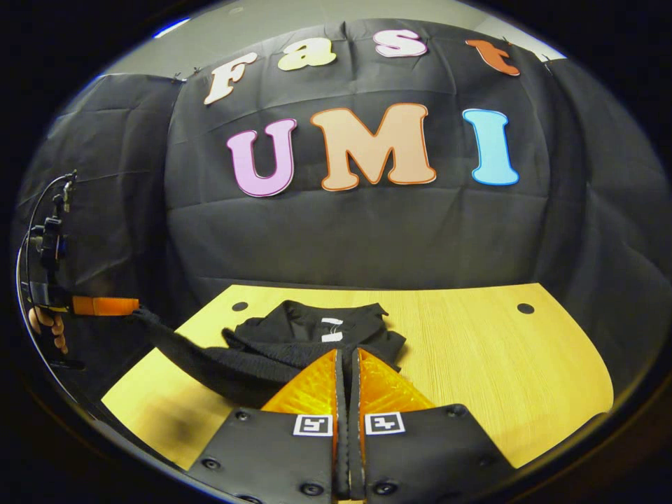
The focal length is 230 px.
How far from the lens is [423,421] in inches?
2.12

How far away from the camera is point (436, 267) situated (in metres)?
0.669

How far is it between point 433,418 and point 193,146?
3.712 feet

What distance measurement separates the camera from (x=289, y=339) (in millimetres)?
460

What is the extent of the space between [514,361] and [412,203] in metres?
0.538

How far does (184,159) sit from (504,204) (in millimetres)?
1241

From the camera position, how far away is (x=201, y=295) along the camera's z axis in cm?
97.2

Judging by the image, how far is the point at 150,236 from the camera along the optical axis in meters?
0.775

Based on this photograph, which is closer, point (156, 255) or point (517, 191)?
point (517, 191)

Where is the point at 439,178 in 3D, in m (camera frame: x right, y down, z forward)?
(0.297, -0.250, 0.597)

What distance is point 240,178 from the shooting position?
0.751 meters

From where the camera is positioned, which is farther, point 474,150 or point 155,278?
point 155,278

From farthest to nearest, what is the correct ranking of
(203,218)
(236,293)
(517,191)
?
(203,218)
(236,293)
(517,191)

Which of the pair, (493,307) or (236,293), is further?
(236,293)

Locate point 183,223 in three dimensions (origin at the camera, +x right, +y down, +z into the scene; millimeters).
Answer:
(-690, -166, 873)

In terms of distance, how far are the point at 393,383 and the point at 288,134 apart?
79.3cm

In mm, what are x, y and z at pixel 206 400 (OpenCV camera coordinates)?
(-237, 291, 275)

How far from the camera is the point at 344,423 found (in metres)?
0.063

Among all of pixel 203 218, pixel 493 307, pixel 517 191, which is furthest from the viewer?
pixel 203 218

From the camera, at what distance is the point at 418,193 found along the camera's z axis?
625 mm

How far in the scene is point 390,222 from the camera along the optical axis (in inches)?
26.45

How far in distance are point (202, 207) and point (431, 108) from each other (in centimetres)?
92.6

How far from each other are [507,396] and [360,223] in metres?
0.629
